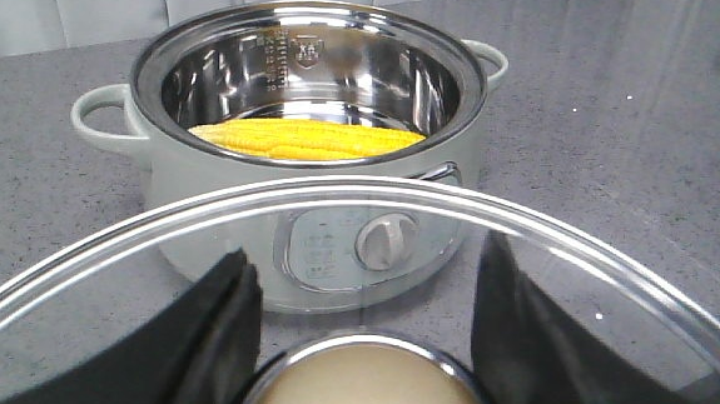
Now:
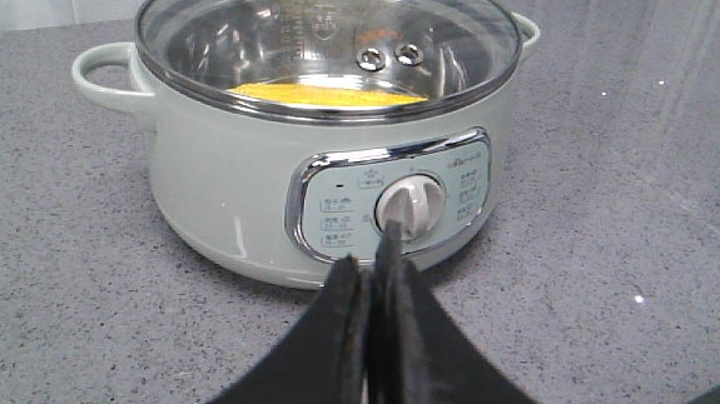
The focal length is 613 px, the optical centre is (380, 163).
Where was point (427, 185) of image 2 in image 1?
[402, 222]
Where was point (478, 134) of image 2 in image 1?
[449, 168]
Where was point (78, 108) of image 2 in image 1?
[73, 135]
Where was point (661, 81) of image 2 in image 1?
[630, 96]
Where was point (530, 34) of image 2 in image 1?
[499, 65]
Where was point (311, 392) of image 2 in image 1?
on the gripper
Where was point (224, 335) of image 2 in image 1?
hidden
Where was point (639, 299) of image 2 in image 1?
[599, 316]
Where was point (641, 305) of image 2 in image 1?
[601, 322]
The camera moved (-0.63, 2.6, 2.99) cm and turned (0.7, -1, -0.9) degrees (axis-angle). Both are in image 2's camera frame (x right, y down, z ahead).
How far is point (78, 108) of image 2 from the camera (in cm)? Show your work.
Match in image 1: (73, 135)
Lens distortion: small
Without the rotation = (73, 135) rotated by (-0.7, 1, 0.9) degrees = (87, 138)
Parallax in y = 138 − 108 = 30 px
Pixels from centre = 138 − 163 = -25 px
Depth = (focal length × move down − pixels from centre × move ahead) / parallax = (613 × 2.6 − (-25) × 2.99) / 30 = (1593.8 − (-74.75)) / 30 = 1668.55 / 30 = 55.6 cm
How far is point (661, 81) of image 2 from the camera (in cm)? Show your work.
Match in image 1: (630, 96)
Lens distortion: small
Without the rotation = (630, 96) rotated by (-0.7, 1, 0.9) degrees = (643, 107)
Parallax in y = 107 − 81 = 26 px
Pixels from centre = 107 − 163 = -56 px
Depth = (focal length × move down − pixels from centre × move ahead) / parallax = (613 × 2.6 − (-56) × 2.99) / 26 = (1593.8 − (-167.44)) / 26 = 1761.24 / 26 = 67.7 cm
